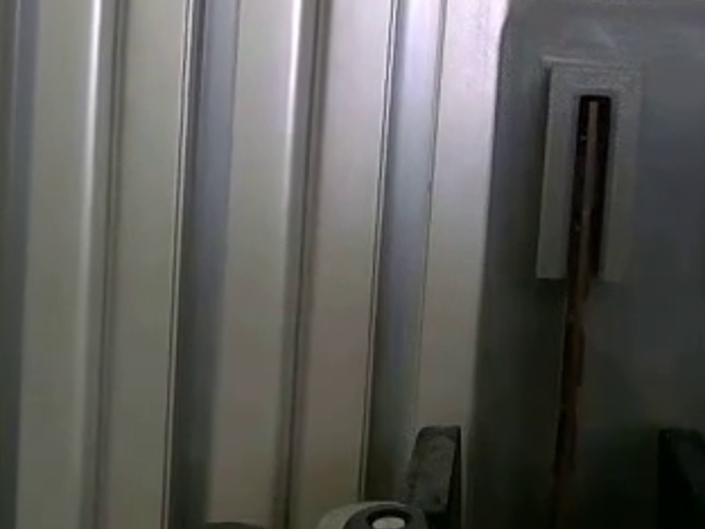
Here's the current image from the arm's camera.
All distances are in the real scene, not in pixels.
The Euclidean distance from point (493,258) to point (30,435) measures 3.9 inches.
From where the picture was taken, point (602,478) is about 6.5 inches away.
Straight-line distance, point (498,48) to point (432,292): 1.9 inches.
